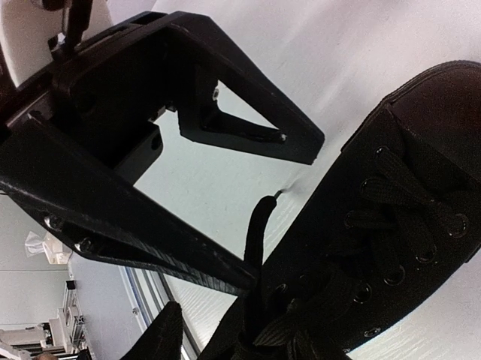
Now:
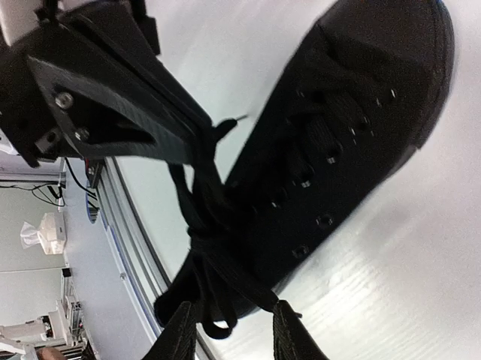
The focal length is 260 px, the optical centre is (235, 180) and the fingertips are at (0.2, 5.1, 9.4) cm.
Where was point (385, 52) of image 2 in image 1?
[466, 174]
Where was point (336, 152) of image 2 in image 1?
[397, 276]
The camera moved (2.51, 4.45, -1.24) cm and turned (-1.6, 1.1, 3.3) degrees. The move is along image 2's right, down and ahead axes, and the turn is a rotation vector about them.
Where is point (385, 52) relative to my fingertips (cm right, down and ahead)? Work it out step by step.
In image 1: (466, 174)
Lens distortion: too large to triangulate
Depth by eye ~ 8.8 cm
Right of the camera ~ 6.4 cm
Down from the camera ~ -5.4 cm
Offset = (right, down, depth) - fingertips = (6.4, -5.4, 8.8) - (0.2, 5.1, 9.4) = (6.2, -10.5, -0.6) cm
Between the fingers? no
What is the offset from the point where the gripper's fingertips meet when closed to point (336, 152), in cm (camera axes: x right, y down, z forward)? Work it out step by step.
In image 1: (397, 276)
Lens distortion: too large to triangulate
Depth by eye ~ 10.2 cm
Right of the camera ~ 4.2 cm
Down from the camera ~ -1.2 cm
Offset = (right, down, depth) - fingertips = (4.2, -1.2, 10.2) - (0.2, 5.1, 9.4) = (4.0, -6.3, 0.8) cm
Between the fingers? no
